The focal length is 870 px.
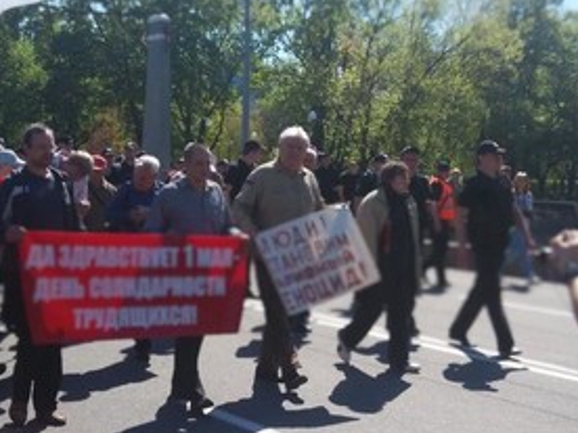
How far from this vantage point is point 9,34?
161ft

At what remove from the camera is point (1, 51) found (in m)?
48.8

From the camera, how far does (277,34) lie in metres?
44.3

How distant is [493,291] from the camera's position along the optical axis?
28.8ft

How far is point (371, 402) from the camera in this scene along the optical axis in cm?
677

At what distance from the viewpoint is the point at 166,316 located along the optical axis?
627cm

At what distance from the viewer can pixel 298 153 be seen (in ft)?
22.9

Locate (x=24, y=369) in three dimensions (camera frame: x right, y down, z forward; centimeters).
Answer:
(-178, 103, 583)

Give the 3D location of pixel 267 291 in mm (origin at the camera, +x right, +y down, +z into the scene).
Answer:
(-178, 611, 7021)

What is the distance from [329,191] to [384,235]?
5.93 m

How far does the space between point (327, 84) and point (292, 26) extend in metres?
6.25

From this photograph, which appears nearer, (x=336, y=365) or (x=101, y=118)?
(x=336, y=365)

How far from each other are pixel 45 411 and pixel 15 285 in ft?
2.91

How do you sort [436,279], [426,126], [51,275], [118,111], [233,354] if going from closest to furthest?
[51,275]
[233,354]
[436,279]
[426,126]
[118,111]

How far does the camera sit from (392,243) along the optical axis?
809 cm

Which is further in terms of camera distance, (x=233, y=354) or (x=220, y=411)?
(x=233, y=354)

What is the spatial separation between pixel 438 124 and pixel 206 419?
3528 cm

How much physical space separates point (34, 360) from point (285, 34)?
129 ft

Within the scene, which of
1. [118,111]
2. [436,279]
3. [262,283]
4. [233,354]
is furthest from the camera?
[118,111]

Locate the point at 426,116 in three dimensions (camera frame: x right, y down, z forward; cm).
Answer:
(621, -455, 3927)

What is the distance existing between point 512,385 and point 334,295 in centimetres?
175

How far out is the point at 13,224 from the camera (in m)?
5.79
